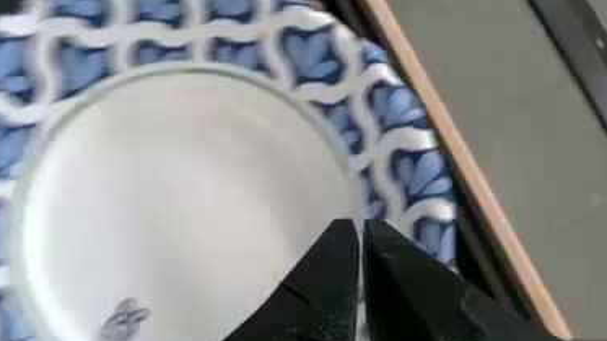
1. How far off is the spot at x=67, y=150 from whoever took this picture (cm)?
20.6
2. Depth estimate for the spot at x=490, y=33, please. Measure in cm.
130.3
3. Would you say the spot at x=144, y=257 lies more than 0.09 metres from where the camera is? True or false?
True
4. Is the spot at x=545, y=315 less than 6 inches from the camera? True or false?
False
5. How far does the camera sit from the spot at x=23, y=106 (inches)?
7.4
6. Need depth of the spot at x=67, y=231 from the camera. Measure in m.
0.204
